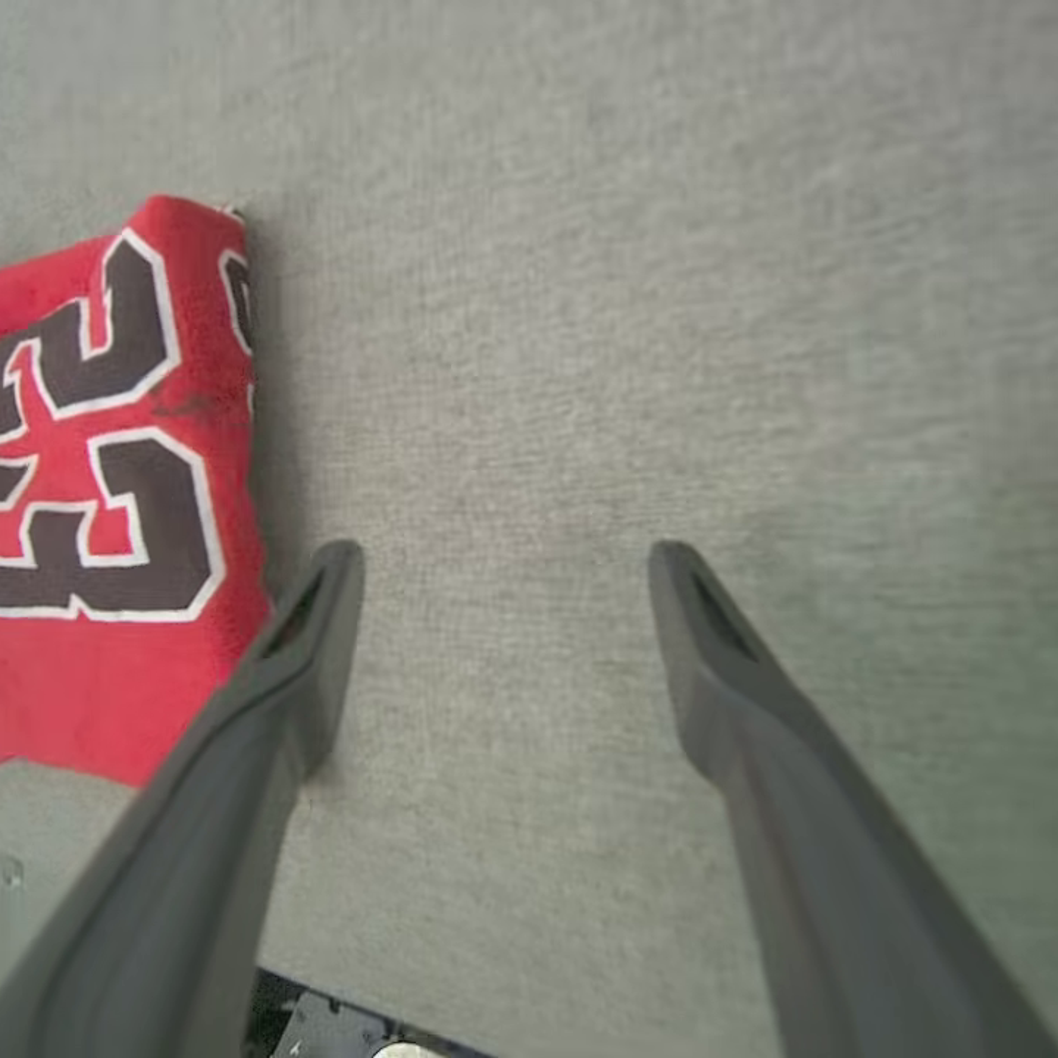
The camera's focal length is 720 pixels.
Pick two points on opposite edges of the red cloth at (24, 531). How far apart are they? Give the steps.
True size ≈ 14.4 cm
Opposite edges: (7, 267), (39, 760)
Apparent size = √((39 - 7)² + (760 - 267)²) = 494 px
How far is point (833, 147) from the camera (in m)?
0.116
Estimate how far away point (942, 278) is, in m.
0.109
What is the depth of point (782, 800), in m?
0.070
